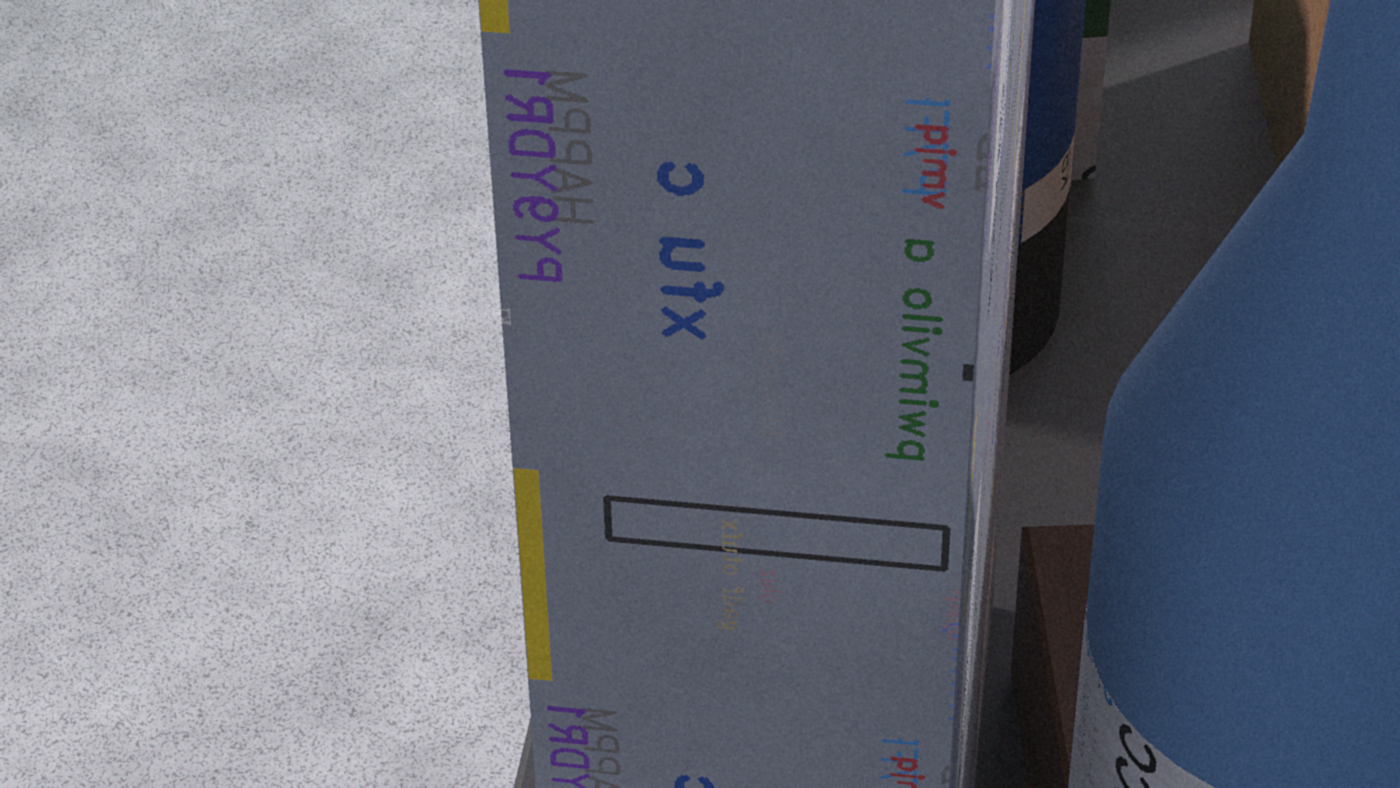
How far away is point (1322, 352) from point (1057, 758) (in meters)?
0.204

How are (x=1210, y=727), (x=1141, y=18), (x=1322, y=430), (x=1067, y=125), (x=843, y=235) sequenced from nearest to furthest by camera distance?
(x=843, y=235)
(x=1322, y=430)
(x=1210, y=727)
(x=1067, y=125)
(x=1141, y=18)

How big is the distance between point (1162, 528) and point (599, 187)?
0.328ft

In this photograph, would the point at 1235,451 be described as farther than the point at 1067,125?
No

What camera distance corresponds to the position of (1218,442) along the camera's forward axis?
40.1 cm

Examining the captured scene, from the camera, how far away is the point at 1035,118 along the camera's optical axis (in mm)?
678

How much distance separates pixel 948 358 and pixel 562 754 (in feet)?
0.308

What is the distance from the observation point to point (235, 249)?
194.7cm

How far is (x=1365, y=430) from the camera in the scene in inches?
15.27

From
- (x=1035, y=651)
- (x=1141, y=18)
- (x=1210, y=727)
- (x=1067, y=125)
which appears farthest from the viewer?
(x=1141, y=18)

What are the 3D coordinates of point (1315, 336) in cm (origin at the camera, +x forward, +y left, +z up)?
(38.8, -7.9, 0.7)

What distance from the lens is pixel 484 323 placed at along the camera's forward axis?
6.186 feet

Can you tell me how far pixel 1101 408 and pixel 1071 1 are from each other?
0.338 ft

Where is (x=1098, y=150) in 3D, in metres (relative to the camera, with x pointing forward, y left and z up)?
(0.794, -0.105, 0.064)

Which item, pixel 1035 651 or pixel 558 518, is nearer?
pixel 558 518

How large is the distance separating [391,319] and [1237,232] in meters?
1.508

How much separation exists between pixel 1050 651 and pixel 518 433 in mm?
230

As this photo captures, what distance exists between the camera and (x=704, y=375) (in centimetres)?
37.5

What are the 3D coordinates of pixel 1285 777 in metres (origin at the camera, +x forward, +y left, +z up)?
(0.416, -0.081, -0.053)

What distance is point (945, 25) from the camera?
1.105 feet

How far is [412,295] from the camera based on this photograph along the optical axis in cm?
190.8

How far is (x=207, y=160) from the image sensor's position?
79.57 inches
